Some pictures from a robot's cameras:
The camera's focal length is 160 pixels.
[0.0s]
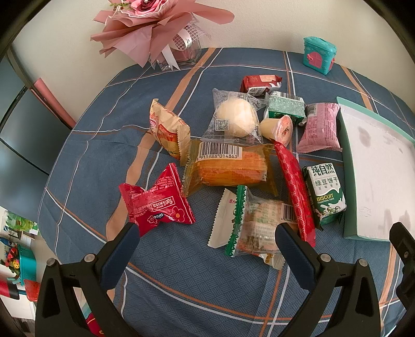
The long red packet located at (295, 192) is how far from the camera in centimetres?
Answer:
12.5
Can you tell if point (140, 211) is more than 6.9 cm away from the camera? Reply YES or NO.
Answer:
YES
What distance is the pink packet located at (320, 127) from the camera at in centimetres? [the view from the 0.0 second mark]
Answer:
15.2
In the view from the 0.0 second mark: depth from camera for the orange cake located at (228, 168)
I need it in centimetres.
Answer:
15.6
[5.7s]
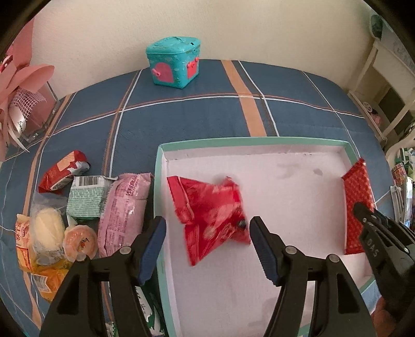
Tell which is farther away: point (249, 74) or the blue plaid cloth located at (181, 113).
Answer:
point (249, 74)
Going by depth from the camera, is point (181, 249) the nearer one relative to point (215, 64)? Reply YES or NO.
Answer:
YES
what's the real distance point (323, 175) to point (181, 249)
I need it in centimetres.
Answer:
15.6
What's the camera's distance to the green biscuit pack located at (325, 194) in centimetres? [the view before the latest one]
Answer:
13.3
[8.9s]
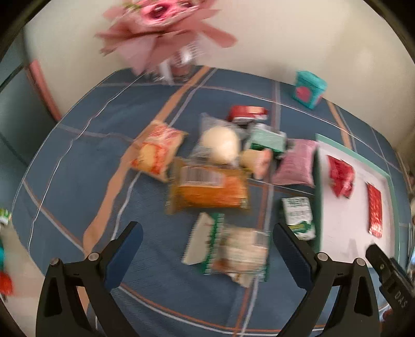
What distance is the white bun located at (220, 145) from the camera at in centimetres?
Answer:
22.2
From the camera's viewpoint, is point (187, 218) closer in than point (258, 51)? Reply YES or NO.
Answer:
YES
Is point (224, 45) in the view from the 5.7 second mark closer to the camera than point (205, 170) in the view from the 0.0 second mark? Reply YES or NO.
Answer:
NO
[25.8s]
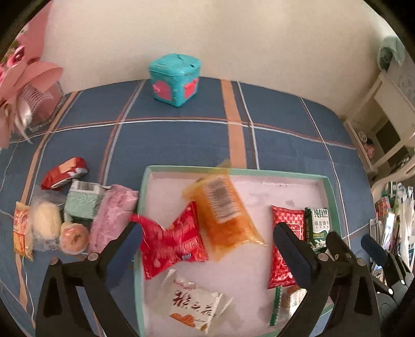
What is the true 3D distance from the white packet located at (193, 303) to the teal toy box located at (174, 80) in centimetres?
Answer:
31.2
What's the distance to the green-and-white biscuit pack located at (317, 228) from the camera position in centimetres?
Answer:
17.8
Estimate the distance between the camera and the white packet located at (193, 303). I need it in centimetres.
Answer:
13.4
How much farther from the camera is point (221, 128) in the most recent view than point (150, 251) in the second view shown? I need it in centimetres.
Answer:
18.8
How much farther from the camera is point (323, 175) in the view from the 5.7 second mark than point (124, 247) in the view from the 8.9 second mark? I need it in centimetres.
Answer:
6.4
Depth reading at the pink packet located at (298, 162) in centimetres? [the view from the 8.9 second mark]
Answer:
21.2
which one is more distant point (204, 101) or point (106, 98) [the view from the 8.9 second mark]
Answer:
point (106, 98)
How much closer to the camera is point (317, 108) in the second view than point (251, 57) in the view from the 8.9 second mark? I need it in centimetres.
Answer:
17.5
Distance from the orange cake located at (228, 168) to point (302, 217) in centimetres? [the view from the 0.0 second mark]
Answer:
8.4
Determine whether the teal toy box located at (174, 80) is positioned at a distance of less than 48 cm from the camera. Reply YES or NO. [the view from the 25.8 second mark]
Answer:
YES
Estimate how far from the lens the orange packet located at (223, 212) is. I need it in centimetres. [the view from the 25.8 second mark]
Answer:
15.6
